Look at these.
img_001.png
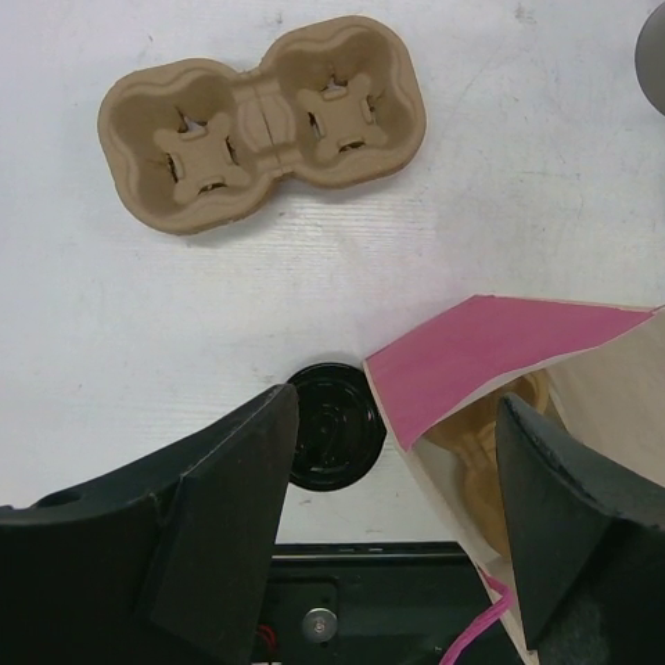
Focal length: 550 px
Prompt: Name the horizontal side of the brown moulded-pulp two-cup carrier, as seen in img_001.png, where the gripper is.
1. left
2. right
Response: 2

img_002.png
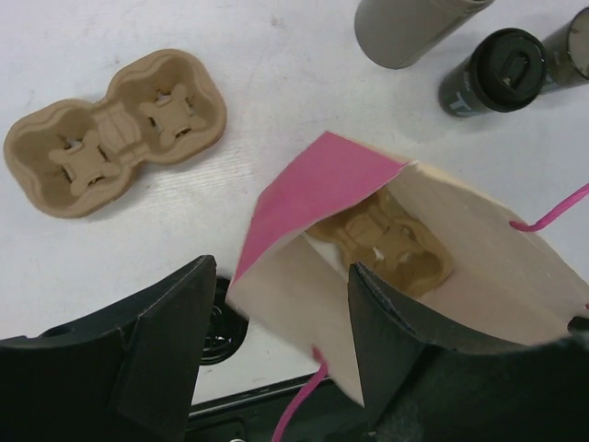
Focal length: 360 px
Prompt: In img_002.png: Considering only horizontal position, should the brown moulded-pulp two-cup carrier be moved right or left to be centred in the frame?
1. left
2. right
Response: 2

